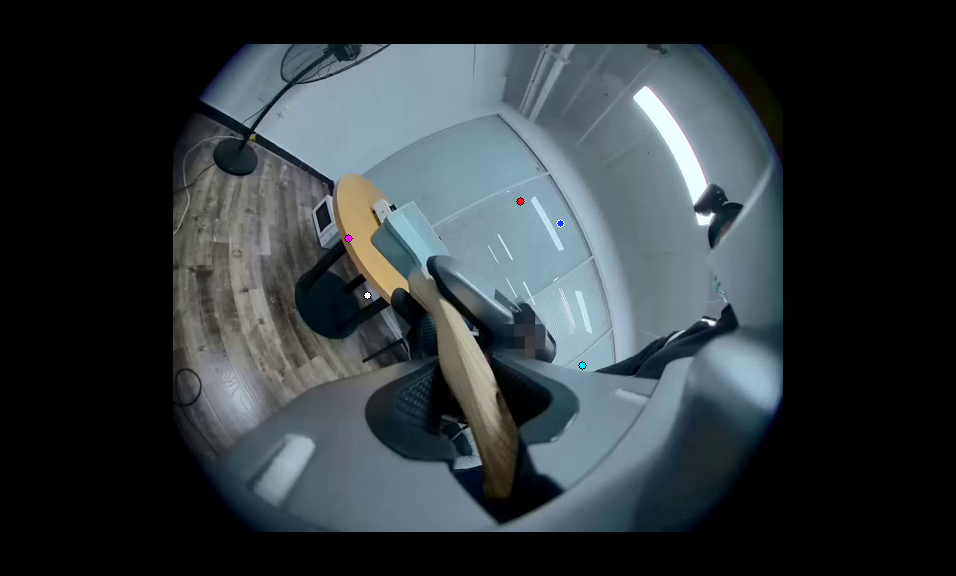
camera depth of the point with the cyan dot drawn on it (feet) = 5.0
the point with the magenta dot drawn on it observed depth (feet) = 1.0
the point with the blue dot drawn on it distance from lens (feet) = 4.4
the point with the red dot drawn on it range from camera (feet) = 4.3
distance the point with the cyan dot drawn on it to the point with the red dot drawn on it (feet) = 7.1
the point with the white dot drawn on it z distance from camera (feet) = 4.0
